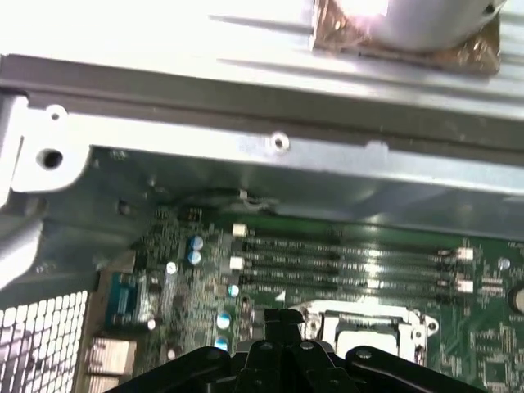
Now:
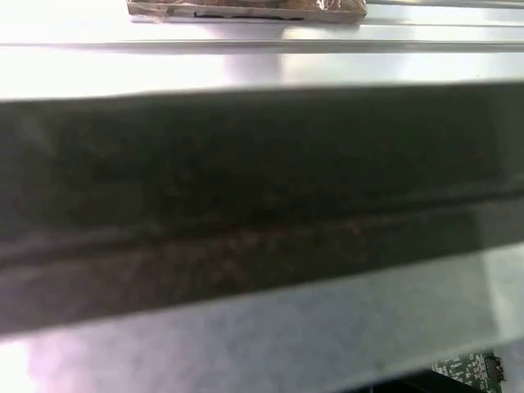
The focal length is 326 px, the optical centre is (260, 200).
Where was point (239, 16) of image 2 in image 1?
[392, 60]
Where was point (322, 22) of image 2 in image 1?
[458, 73]
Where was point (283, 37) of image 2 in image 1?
[424, 80]
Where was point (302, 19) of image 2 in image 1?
[441, 69]
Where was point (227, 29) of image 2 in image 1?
[380, 68]
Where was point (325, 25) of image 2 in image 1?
[460, 76]
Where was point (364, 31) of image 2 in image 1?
[493, 85]
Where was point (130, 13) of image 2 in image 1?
[313, 47]
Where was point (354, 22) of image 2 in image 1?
[485, 77]
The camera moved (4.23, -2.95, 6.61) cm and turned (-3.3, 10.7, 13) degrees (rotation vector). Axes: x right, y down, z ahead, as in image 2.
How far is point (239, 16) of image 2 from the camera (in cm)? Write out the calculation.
Match in image 1: (392, 60)
Lens distortion: small
Without the rotation = (392, 60) rotated by (3.3, -10.7, -13) degrees = (293, 25)
Shift in x = 293 - 239 = 54 px
Pixels from centre = 293 - 260 = 33 px
Depth = (focal length * move right - pixels from centre * move ahead) / shift = (326 * 4.23 - 33 * 6.61) / 54 = (1378.98 - 218.13) / 54 = 1160.85 / 54 = 21.5 cm
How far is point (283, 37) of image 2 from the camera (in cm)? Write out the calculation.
Match in image 1: (424, 80)
Lens distortion: small
Without the rotation = (424, 80) rotated by (3.3, -10.7, -13) degrees = (326, 41)
Shift in x = 326 - 283 = 43 px
Pixels from centre = 326 - 260 = 66 px
Depth = (focal length * move right - pixels from centre * move ahead) / shift = (326 * 4.23 - 66 * 6.61) / 43 = (1378.98 - 436.26) / 43 = 942.72 / 43 = 21.9 cm
